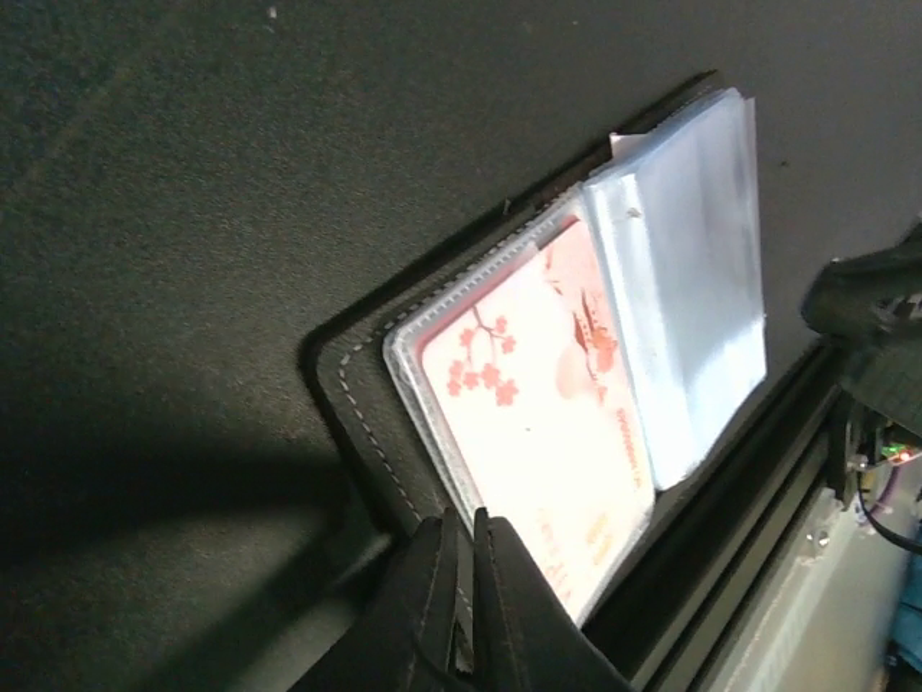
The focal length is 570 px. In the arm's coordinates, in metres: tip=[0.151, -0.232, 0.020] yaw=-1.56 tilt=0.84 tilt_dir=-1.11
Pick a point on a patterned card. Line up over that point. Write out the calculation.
Patterned card: at (526, 374)
Spot straight below the gripper: (410, 519)
Gap right in the picture: about 0.024 m
Gap up in the picture: about 0.026 m
Picture right, in the arm's axes = (cos(yaw), sin(yaw)) = (cos(-1.56), sin(-1.56)) = (0.011, -1.000)
Picture up, in the arm's axes = (-sin(yaw), cos(yaw)) = (1.000, 0.011)
Move = gap right * picture right + gap up * picture up = 0.024 * (0.011, -1.000) + 0.026 * (1.000, 0.011) = (0.026, -0.024) m
New position = tip + move = (0.151, -0.232) + (0.026, -0.024) = (0.177, -0.256) m
Length of the move = sqrt(0.026^2 + (-0.024)^2) = 0.035 m
Already lined up (within 0.02 m)? 0.035 >= 0.02, so no
